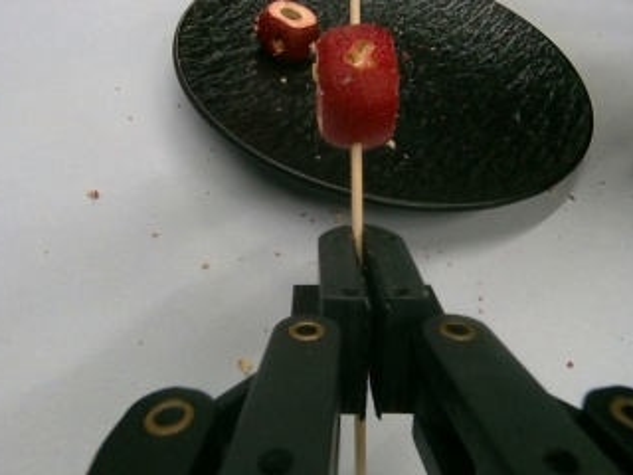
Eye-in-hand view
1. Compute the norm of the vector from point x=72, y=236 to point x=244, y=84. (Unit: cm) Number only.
10
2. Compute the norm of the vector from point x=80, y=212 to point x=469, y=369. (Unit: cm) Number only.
15
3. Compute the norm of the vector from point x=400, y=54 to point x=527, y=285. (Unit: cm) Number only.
15
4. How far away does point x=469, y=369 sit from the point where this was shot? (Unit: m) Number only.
0.06
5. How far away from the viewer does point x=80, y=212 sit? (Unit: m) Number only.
0.16
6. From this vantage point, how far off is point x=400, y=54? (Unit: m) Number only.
0.24
